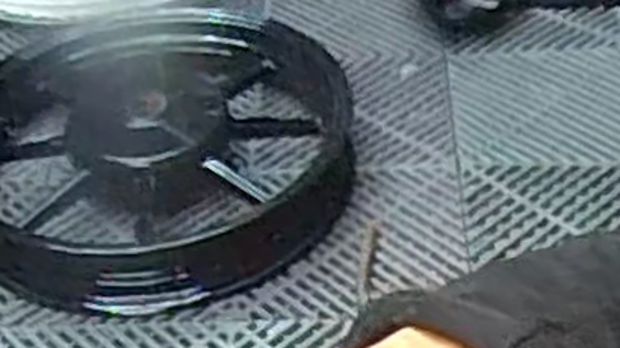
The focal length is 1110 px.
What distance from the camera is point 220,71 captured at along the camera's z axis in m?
1.077

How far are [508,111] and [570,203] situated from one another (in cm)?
12.7

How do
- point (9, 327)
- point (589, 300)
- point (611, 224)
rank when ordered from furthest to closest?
point (611, 224) > point (9, 327) > point (589, 300)

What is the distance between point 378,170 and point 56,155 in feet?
0.960

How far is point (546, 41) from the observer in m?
1.158

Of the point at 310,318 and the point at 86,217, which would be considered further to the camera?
the point at 86,217

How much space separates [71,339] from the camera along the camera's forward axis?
2.855 ft

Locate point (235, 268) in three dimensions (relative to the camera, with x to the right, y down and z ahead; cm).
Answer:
(-6.2, 7.8, 91.7)

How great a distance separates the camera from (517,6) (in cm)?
118.9

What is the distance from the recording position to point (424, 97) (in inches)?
43.01

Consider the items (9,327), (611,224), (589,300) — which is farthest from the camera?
(611,224)

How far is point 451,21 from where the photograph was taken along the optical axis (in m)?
1.171

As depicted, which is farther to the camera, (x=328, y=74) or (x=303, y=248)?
(x=328, y=74)

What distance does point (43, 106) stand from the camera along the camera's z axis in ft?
3.373

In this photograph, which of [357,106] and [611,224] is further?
[357,106]

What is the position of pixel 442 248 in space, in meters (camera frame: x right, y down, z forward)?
(0.112, 0.064, 0.944)

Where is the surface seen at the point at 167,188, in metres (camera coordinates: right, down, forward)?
(-0.123, 0.012, 0.953)

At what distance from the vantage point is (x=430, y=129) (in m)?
1.053

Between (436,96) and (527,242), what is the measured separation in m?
0.199

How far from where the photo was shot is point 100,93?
105.0 centimetres

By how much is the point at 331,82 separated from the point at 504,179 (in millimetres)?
207

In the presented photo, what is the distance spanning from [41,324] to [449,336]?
65.7cm

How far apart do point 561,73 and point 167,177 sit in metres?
0.421
